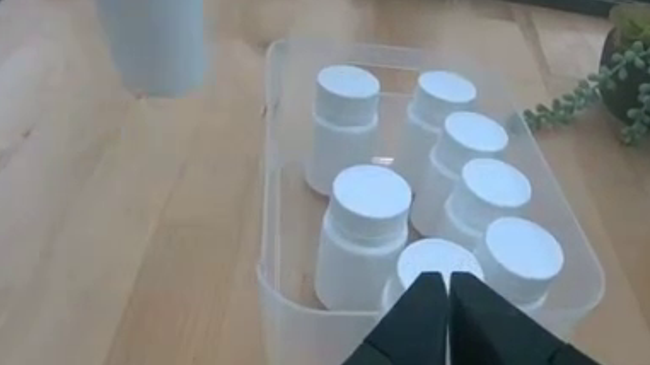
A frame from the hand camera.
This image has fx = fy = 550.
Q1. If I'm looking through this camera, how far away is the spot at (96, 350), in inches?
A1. 10.0

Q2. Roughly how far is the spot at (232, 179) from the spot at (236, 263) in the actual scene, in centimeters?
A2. 6.8

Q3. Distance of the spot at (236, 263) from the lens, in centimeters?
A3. 30.1

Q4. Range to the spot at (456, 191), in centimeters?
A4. 26.8

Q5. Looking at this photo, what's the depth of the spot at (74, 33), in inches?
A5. 18.3

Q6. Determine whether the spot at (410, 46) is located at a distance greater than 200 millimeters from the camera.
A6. yes

